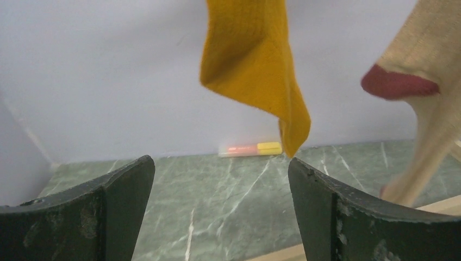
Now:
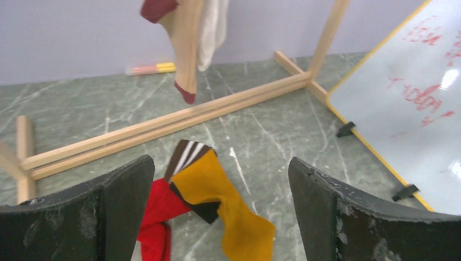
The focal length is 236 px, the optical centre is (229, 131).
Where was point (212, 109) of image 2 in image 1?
hidden
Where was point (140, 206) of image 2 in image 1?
on the gripper
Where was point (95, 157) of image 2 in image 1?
out of view
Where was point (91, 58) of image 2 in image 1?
[181, 135]
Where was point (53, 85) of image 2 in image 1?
hidden
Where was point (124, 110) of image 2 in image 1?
[213, 215]
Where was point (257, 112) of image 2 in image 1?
hidden
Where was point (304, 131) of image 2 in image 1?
out of view
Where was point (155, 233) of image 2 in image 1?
out of view
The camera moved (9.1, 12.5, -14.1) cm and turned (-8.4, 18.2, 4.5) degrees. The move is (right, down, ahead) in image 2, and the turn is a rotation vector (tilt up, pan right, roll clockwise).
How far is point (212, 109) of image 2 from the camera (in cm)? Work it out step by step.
Same point in image 1: hidden, so can't triangulate
Depth ~ 46.8 cm
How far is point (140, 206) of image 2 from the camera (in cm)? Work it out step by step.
Same point in image 1: it moves with the camera, so can't triangulate
Depth ~ 12.7 cm
